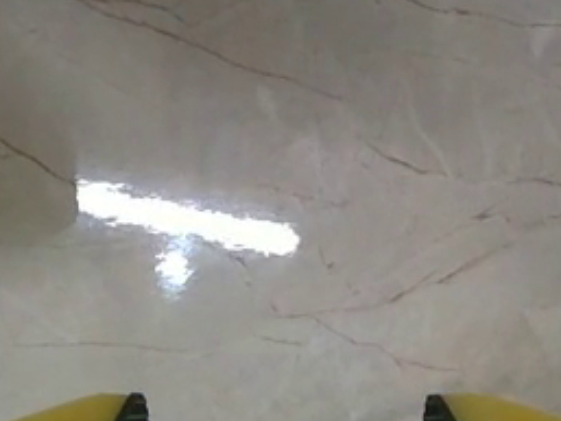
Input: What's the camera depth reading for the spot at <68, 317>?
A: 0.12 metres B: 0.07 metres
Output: A: 0.12 metres
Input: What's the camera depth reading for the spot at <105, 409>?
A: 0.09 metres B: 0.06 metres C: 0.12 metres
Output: A: 0.09 metres
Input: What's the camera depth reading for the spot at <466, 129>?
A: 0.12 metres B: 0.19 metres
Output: A: 0.12 metres
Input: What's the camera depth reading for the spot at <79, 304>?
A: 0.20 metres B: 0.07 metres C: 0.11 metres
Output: C: 0.11 metres
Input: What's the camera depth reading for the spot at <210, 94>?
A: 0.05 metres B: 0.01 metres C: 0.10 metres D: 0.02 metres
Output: C: 0.10 metres
